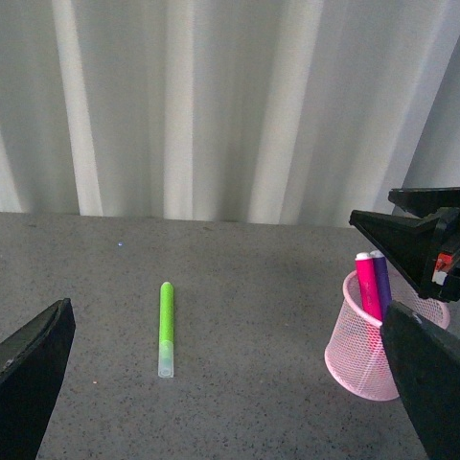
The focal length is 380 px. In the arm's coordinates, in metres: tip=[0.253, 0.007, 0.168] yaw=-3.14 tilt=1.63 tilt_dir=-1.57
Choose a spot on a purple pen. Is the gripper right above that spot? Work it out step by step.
Purple pen: at (379, 265)
Going straight down, the gripper lands: below the picture
Offset right in the picture ≈ 0.165 m
Offset up in the picture ≈ 0.212 m
Picture right, in the arm's axes = (cos(yaw), sin(yaw)) = (cos(-3.14), sin(-3.14)) = (-1.000, -0.002)
Picture up, in the arm's axes = (-sin(yaw), cos(yaw)) = (0.002, -1.000)
Move = offset right * picture right + offset up * picture up = 0.165 * (-1.000, -0.002) + 0.212 * (0.002, -1.000) = (-0.165, -0.212) m
New position = tip + move = (0.253, 0.007) + (-0.165, -0.212) = (0.088, -0.205) m
Length of the move = sqrt((-0.165)^2 + (-0.212)^2) = 0.269 m
Lined up (within 0.02 m)? 0.269 >= 0.02, so no
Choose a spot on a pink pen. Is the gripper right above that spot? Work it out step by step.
Pink pen: at (367, 282)
Going straight down, the gripper lands: below the picture
Offset right in the picture ≈ 0.155 m
Offset up in the picture ≈ 0.208 m
Picture right, in the arm's axes = (cos(yaw), sin(yaw)) = (cos(-3.14), sin(-3.14)) = (-1.000, -0.002)
Picture up, in the arm's axes = (-sin(yaw), cos(yaw)) = (0.002, -1.000)
Move = offset right * picture right + offset up * picture up = 0.155 * (-1.000, -0.002) + 0.208 * (0.002, -1.000) = (-0.155, -0.208) m
New position = tip + move = (0.253, 0.007) + (-0.155, -0.208) = (0.098, -0.201) m
Length of the move = sqrt((-0.155)^2 + (-0.208)^2) = 0.259 m
Lined up (within 0.02 m)? 0.259 >= 0.02, so no
